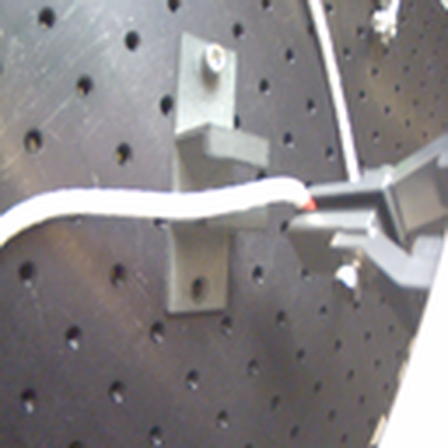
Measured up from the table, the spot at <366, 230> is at 7.4 centimetres.
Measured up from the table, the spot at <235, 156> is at 2.8 centimetres.
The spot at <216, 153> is 2.8 centimetres above the table.
